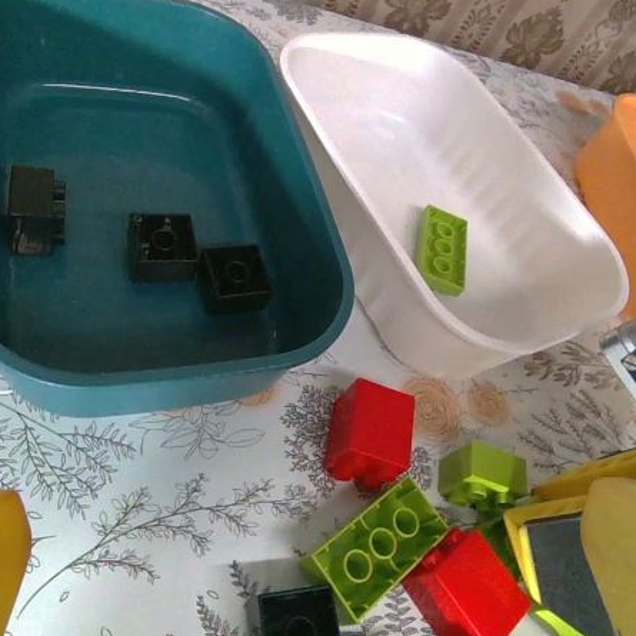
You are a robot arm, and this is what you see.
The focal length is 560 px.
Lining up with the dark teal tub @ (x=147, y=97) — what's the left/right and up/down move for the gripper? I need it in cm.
Left by 9.8 cm / up by 3.8 cm

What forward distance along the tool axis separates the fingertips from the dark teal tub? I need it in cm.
31.7 cm

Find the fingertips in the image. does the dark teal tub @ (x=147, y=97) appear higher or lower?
Higher

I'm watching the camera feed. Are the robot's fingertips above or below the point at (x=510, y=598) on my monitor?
Above

